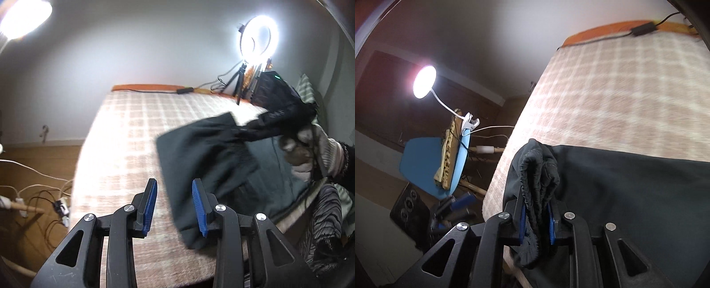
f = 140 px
Measure how far the bunched elastic waistband seen at (539, 175) and the blue chair seen at (428, 164) are from each other. Use a full sentence.
The blue chair seen at (428, 164) lies at a distance from the bunched elastic waistband seen at (539, 175) of about 82.9 cm.

Taking the bunched elastic waistband seen at (539, 175) as the closer one, how much farther is the spot at pixel (554, 98)? Use a full sentence.
Along the optical axis, the spot at pixel (554, 98) lies beyond the bunched elastic waistband seen at (539, 175) by 16.8 cm.

what is distance of the blue chair seen at (428, 164) to the camera
Use a full sentence.
The distance between the lens and the blue chair seen at (428, 164) is 62.7 cm.

How far does the pants seen at (632, 191) lie from the point of view of this shot? Use a full sentence.
The distance from the camera to the pants seen at (632, 191) comes out to 10.7 cm.

Can you measure the pants seen at (632, 191) to the spot at pixel (459, 74)? Use a full sentence.
The distance of the pants seen at (632, 191) from the spot at pixel (459, 74) is about 156.7 cm.

Does the spot at pixel (428, 140) lie farther from the camera than the spot at pixel (439, 180)?
yes

